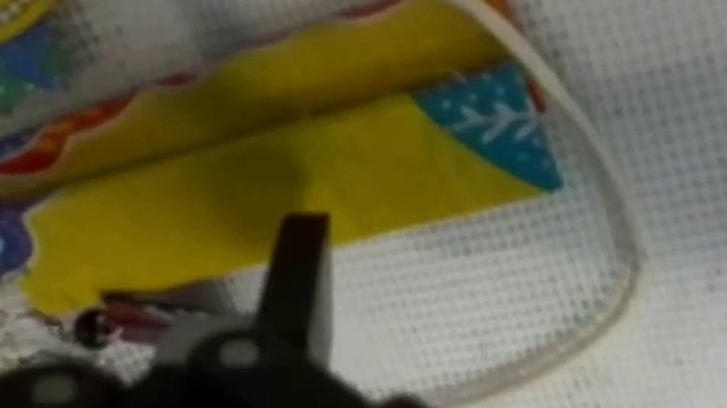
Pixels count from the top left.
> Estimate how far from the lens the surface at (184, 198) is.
Roughly 18.0 centimeters.
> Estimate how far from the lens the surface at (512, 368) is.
Roughly 19.8 centimeters.
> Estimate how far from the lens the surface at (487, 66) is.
Roughly 16.0 centimeters.
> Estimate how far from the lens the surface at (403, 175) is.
Roughly 16.8 centimeters.
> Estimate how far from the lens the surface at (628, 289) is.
Roughly 17.9 centimeters.
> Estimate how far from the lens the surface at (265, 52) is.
Roughly 16.8 centimeters.
